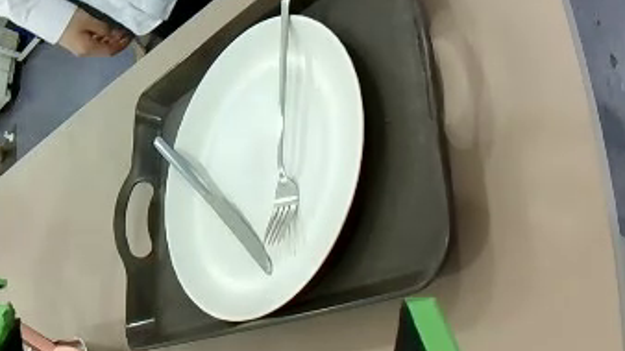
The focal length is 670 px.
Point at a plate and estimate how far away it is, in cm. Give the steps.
Pixel: (265, 174)
Edge pixels: (219, 319), (309, 18)
Apparent span = √((309 - 219)² + (319 - 18)²) = 314 px
Real span ≈ 25.5 cm
Depth = focal length × real span / apparent span = 670 × 25.5 / 314 = 54.4 cm
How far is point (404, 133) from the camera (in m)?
0.450
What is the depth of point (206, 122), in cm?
63.5
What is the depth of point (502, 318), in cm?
35.4
